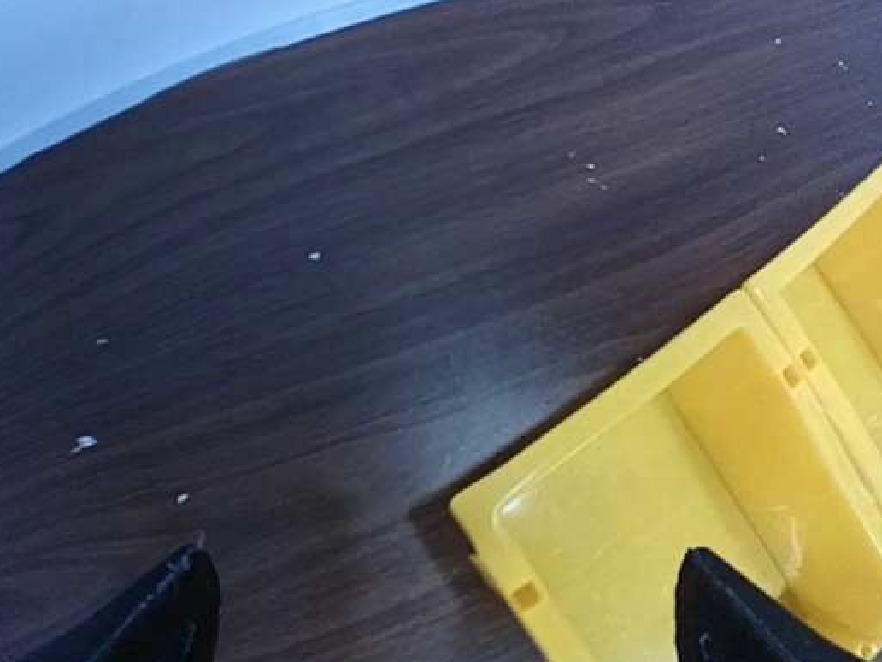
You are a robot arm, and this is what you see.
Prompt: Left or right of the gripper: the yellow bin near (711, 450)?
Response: That's right.

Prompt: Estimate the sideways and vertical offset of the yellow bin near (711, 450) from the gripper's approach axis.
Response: Move the gripper 11.5 centimetres right and 6.8 centimetres down.

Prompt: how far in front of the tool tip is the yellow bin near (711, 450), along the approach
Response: Around 11.3 centimetres forward.

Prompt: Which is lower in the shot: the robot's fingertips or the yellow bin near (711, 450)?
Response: In the shot, the robot's fingertips appear lower than the yellow bin near (711, 450).

